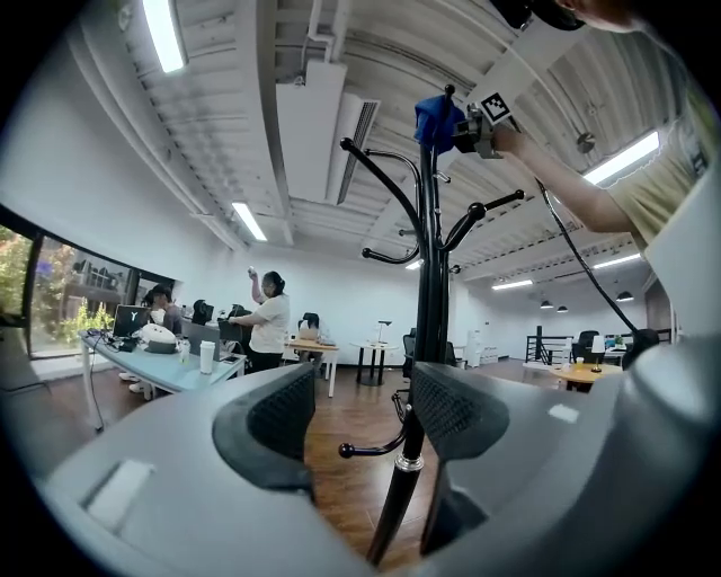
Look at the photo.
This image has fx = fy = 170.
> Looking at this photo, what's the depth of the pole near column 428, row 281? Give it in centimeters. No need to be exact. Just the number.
27
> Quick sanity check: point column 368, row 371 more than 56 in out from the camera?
Yes
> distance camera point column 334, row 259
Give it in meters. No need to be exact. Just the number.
3.89
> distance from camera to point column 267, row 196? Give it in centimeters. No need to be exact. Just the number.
245
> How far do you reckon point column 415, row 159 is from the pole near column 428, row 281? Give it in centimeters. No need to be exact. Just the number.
201
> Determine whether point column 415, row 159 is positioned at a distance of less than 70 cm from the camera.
No
